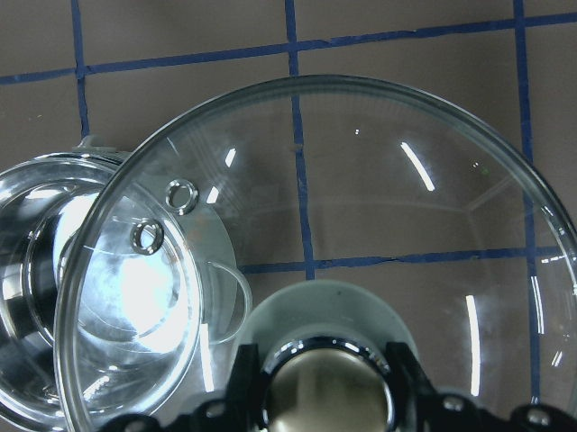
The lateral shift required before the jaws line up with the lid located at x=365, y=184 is 65 mm right.
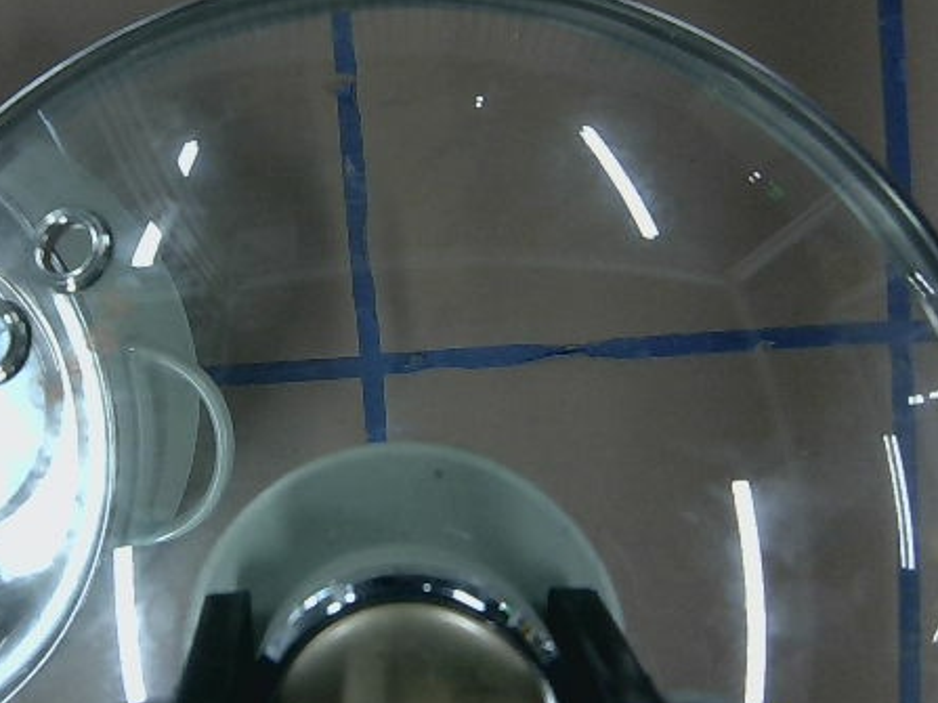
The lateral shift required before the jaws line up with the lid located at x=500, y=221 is 65 mm right.
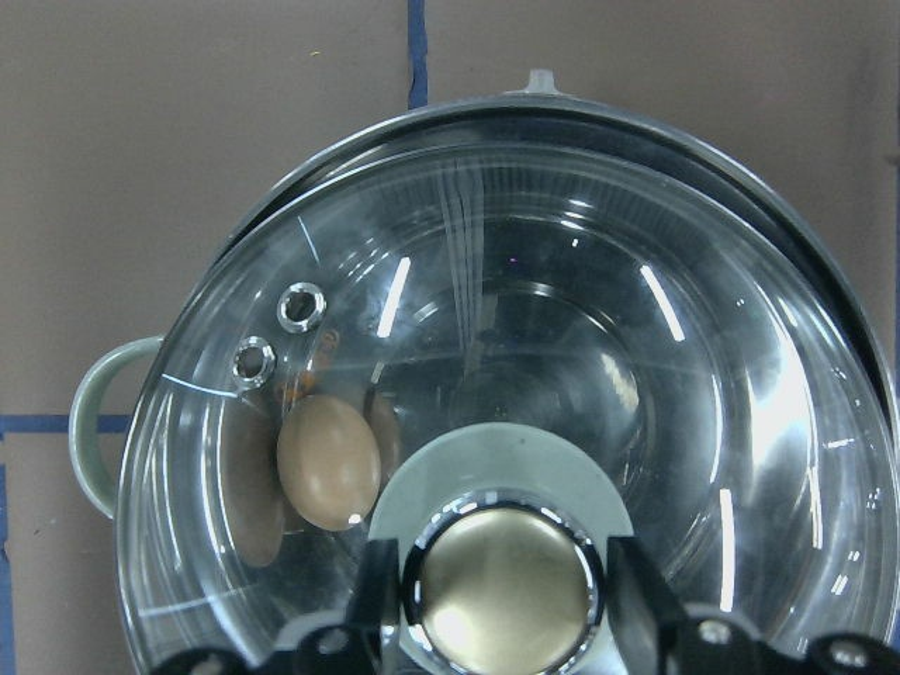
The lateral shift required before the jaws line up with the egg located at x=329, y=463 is 59 mm left.
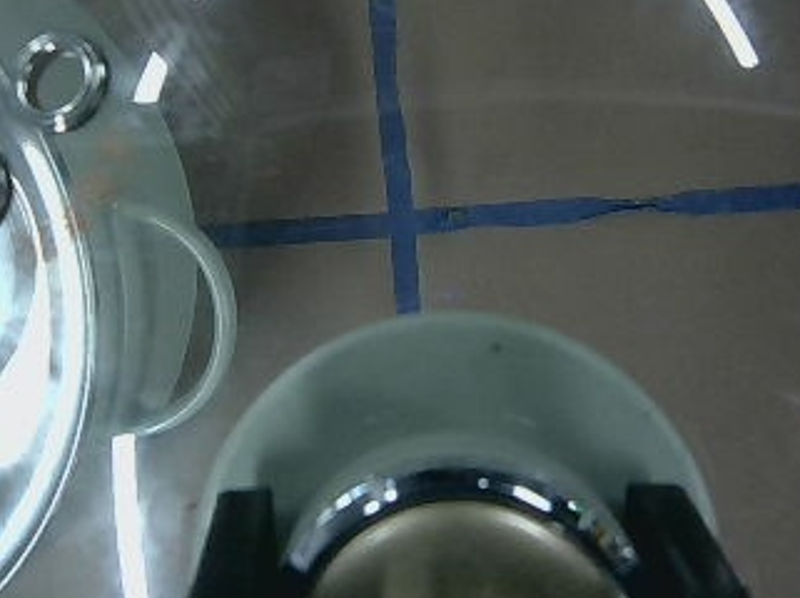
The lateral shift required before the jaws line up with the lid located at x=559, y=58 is 62 mm right.
